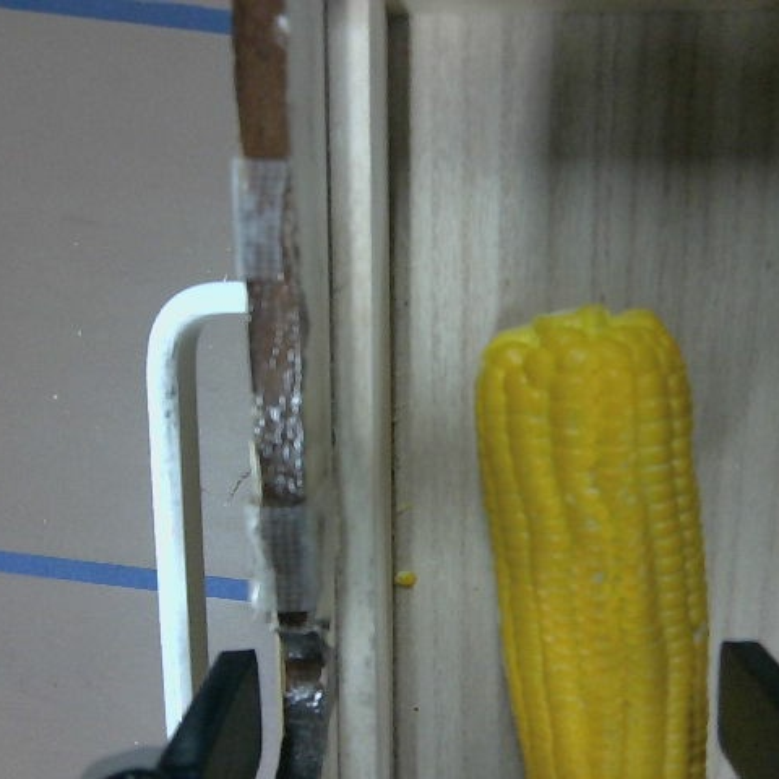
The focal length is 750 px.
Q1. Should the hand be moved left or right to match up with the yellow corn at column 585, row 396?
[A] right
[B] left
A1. [A] right

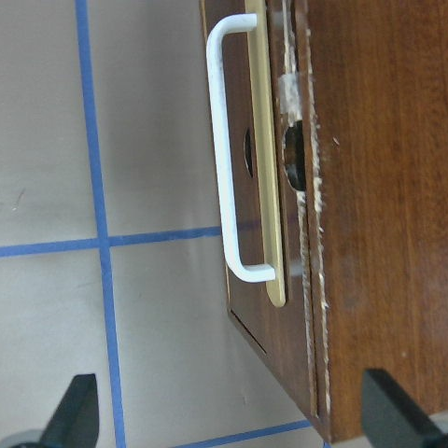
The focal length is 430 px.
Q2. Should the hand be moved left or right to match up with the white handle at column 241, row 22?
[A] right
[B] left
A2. [A] right

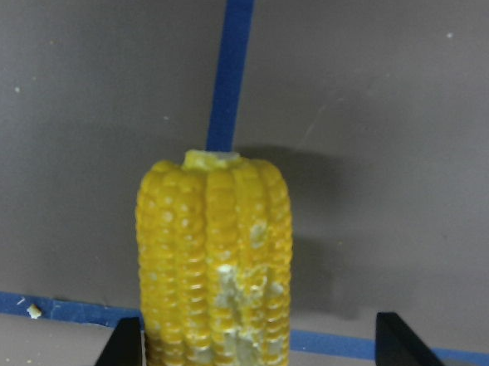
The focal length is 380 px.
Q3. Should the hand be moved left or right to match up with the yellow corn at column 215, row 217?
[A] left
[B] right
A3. [A] left

